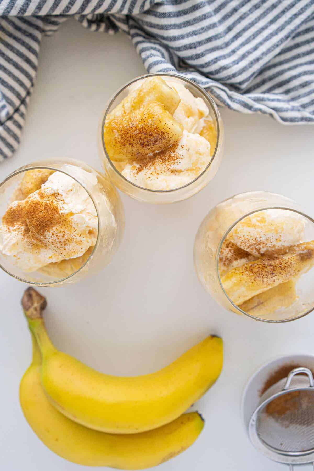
the ripe banana at 121,391 distance to camera (inches): 17.7
point 279,278 depth estimate (inches): 14.8
the glass cup at 176,191 z distance from camera (inches): 15.1
range the glass cup at 176,191 to the whipped cream topping at 178,153 (inches): 1.1
est. distance the banana slice in glass at 140,132 to the dessert in glass at 161,138 (inches): 0.6
